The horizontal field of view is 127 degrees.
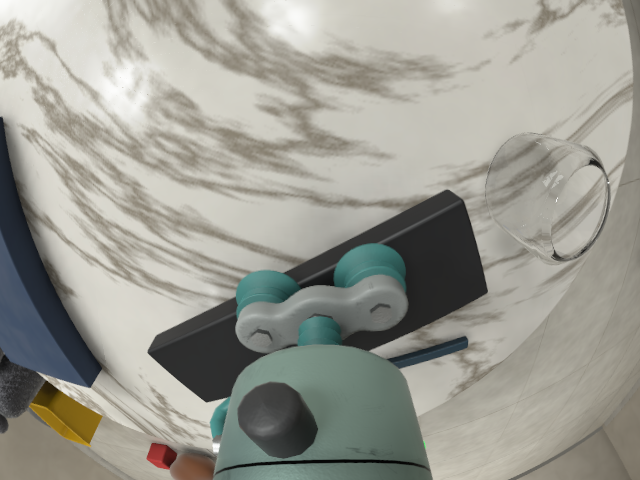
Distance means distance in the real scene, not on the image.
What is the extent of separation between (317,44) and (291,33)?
16 millimetres

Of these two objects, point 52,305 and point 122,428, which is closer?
point 52,305

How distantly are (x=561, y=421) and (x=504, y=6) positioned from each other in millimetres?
2988

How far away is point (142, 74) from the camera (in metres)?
0.136

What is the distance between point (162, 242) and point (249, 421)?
18.2cm

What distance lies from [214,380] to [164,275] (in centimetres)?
9.0

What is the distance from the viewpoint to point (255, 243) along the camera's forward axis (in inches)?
7.42

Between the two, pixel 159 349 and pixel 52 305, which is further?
pixel 52 305

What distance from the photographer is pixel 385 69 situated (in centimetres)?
14.3

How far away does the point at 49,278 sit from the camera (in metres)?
0.199

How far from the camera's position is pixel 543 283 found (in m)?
0.212

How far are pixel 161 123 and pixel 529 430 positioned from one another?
8.649ft

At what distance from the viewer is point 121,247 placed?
7.38 inches

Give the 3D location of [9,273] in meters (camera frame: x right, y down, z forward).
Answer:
(-0.297, 0.032, 0.158)

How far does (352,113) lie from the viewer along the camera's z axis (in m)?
0.154

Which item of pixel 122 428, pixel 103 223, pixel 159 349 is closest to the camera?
pixel 159 349

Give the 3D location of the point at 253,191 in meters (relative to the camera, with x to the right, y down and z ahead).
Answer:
(-0.041, -0.030, 0.173)

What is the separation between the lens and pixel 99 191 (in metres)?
0.168

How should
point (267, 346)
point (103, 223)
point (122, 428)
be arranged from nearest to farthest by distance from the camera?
point (267, 346) < point (103, 223) < point (122, 428)

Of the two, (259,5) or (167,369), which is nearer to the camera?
(259,5)

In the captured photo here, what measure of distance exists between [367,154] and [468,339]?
196 mm

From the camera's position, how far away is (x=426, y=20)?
128 millimetres

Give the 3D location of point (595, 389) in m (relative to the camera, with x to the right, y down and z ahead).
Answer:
(2.272, 1.233, 1.355)
